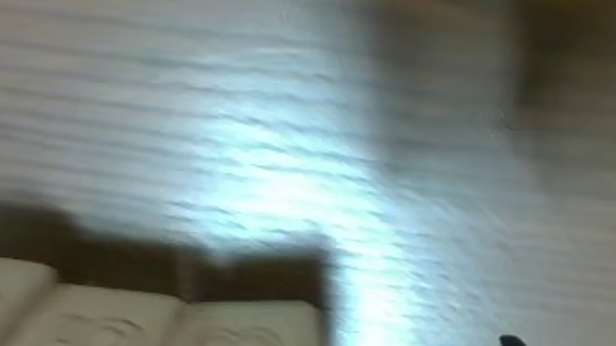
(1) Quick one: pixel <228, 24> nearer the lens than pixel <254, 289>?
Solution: yep
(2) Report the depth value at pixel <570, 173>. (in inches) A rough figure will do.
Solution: 5 inches
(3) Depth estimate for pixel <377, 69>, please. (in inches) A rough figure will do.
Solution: 4 inches
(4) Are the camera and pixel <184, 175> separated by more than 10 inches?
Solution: nope
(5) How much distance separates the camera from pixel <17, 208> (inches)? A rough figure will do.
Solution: 6 inches
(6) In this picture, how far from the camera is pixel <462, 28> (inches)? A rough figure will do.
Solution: 4 inches
